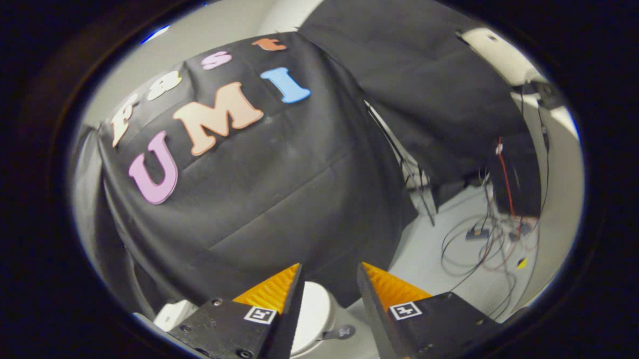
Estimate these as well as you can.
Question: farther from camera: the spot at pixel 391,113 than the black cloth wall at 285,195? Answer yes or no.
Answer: yes

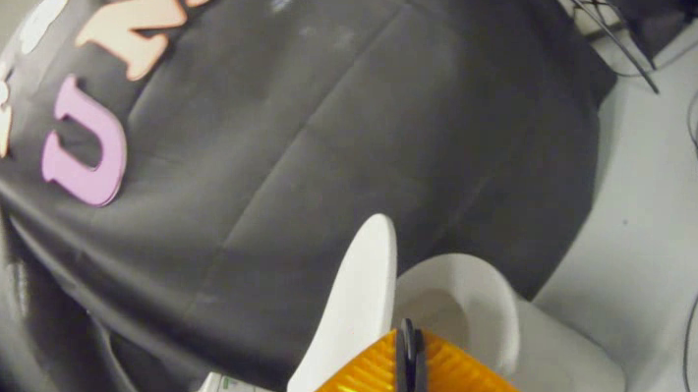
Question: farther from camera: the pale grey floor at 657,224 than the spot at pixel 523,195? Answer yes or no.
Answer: no

